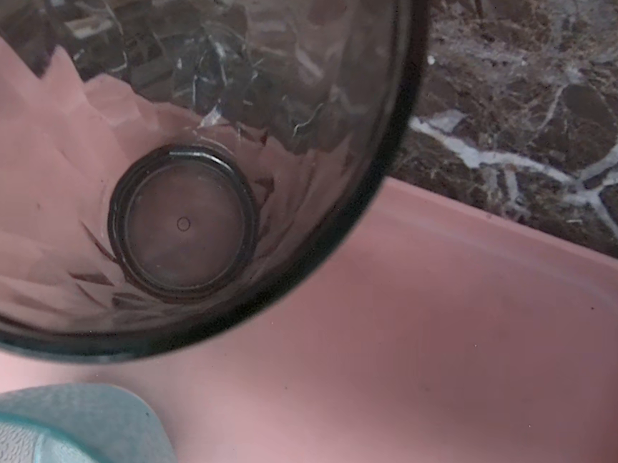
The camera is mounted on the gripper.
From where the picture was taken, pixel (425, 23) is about 0.066 metres away.
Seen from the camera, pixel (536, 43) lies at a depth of 0.235 metres.
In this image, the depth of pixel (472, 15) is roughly 0.232 metres.
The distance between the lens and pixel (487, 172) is 0.223 metres.
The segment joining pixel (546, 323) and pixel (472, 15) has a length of 0.120 metres.
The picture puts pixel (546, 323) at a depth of 0.212 metres.
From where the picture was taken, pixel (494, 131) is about 0.226 metres away.
